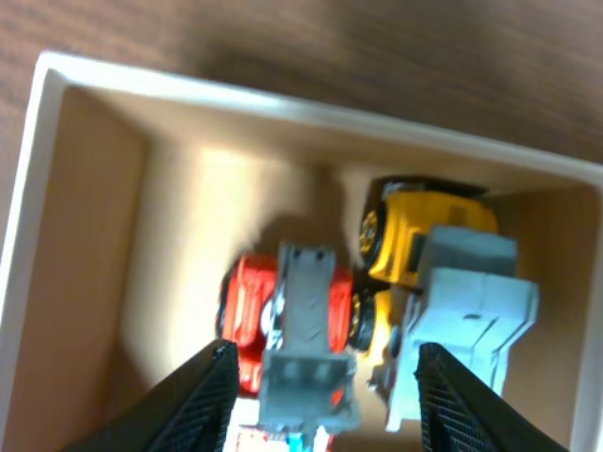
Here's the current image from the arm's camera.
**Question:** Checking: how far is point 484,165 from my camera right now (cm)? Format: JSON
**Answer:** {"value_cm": 14.1}

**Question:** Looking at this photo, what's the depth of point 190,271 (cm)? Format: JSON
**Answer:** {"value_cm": 21.2}

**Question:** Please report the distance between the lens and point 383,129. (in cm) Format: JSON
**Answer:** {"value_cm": 12.6}

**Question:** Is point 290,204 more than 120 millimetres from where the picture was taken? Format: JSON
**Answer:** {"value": true}

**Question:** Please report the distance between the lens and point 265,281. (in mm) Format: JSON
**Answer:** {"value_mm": 170}

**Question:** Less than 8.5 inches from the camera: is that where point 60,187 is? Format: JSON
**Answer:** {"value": true}

